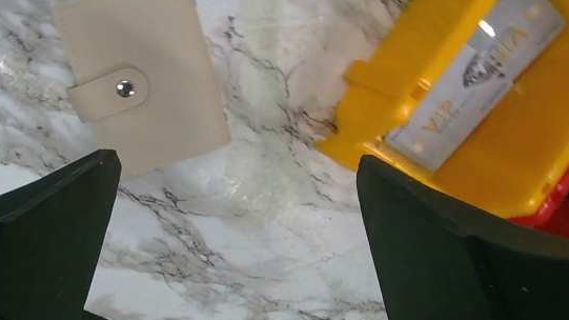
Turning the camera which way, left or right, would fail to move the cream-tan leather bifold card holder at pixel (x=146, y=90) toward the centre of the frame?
right
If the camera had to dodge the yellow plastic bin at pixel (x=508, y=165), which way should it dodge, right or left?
left
